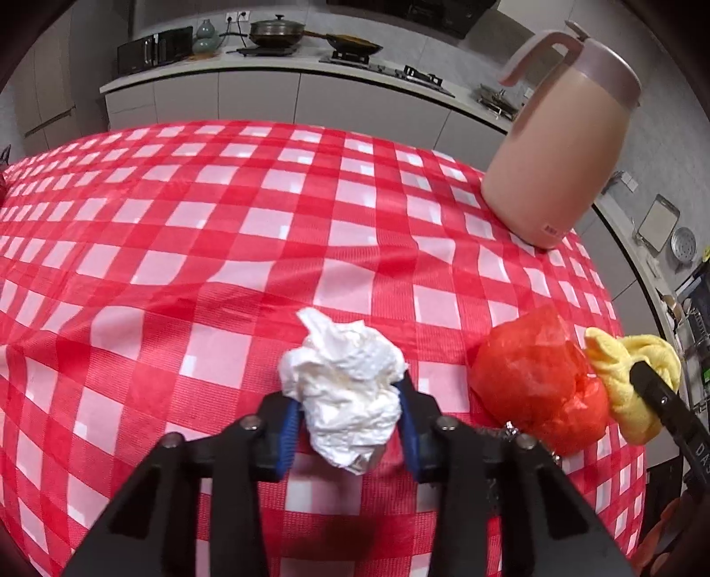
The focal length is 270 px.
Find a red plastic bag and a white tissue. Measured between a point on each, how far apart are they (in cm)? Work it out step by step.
Red plastic bag: at (531, 377), depth ≈ 11.2 cm
White tissue: at (341, 373), depth ≈ 9.6 cm
Difference across the image ≈ 9.8 cm
Depth difference = 11.2 − 9.6 = 1.6 cm
Straight-line distance = √(difference across the image² + depth difference²) = √(9.8² + 1.6²) = 9.9 cm
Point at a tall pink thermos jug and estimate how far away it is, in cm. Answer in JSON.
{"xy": [558, 185], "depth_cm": 18.7}
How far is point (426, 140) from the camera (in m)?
1.231
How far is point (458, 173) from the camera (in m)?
0.302
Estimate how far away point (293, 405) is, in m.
0.094
